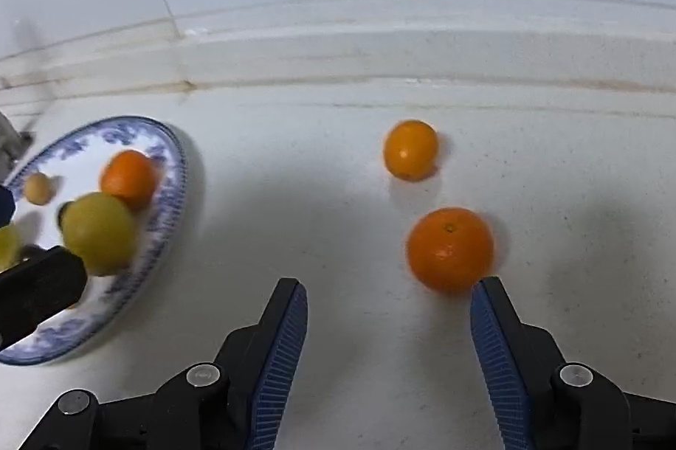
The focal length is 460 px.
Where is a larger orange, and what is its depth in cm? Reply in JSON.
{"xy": [449, 243], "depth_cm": 19.5}
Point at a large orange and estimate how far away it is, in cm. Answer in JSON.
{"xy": [129, 176], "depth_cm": 25.6}
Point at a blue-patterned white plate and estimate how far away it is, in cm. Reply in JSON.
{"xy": [71, 160], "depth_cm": 31.6}
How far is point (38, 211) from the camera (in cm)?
28.4
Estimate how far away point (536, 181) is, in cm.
25.2
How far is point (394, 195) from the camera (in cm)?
26.0
